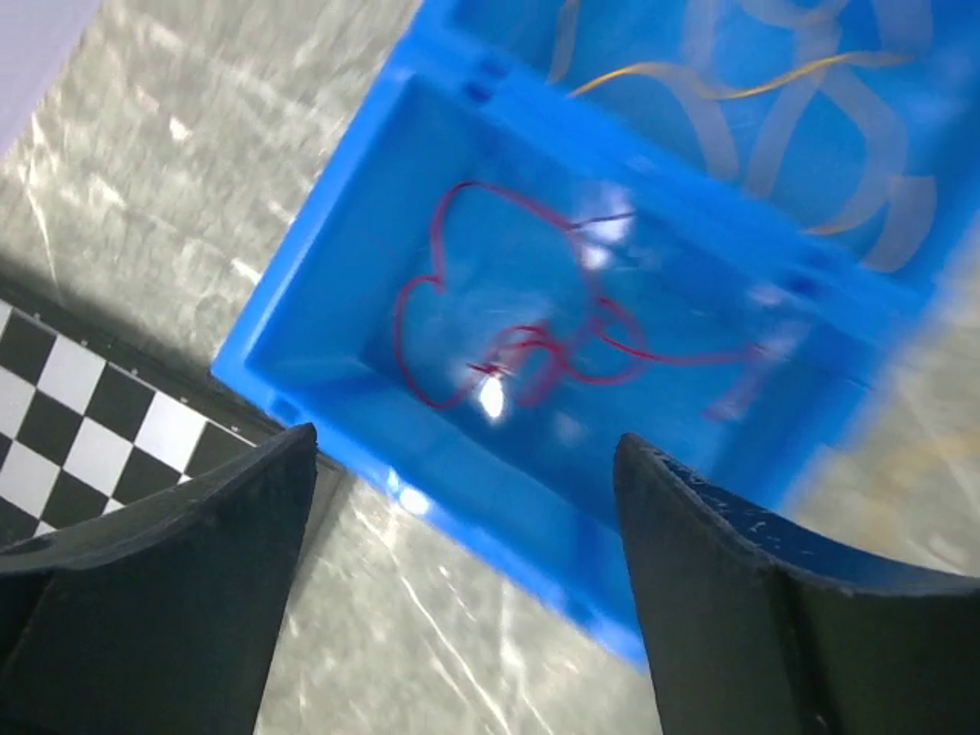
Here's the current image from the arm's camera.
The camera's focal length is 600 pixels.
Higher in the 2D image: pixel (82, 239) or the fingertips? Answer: pixel (82, 239)
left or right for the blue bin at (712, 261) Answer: right
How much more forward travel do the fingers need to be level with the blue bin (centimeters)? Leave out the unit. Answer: 9.1
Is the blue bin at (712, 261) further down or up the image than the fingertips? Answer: up
